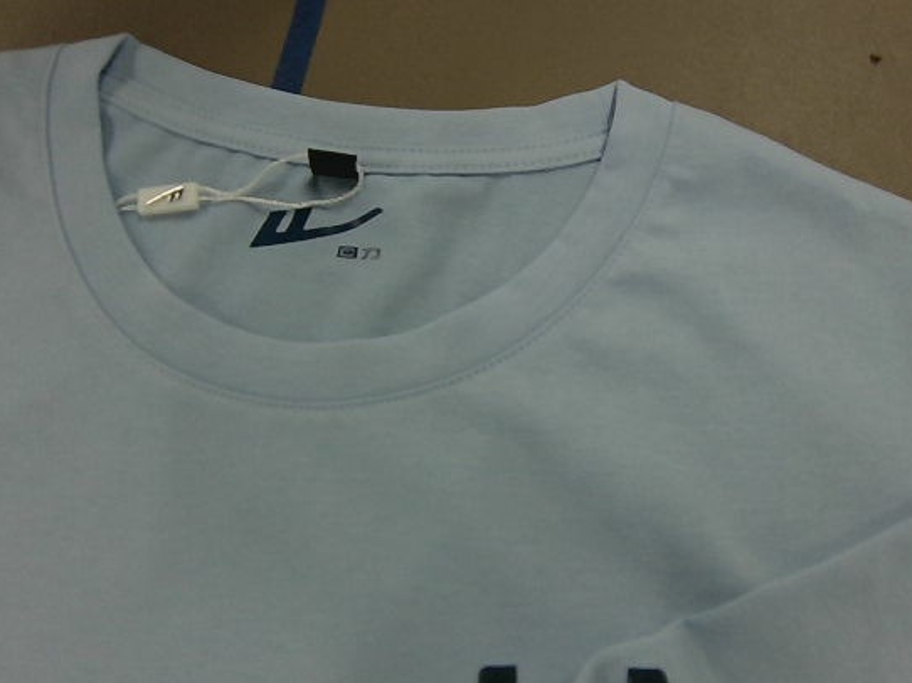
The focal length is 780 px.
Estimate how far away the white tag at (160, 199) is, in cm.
22.3
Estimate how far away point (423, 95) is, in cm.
24.6
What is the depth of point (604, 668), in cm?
18.1
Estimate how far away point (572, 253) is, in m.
0.223
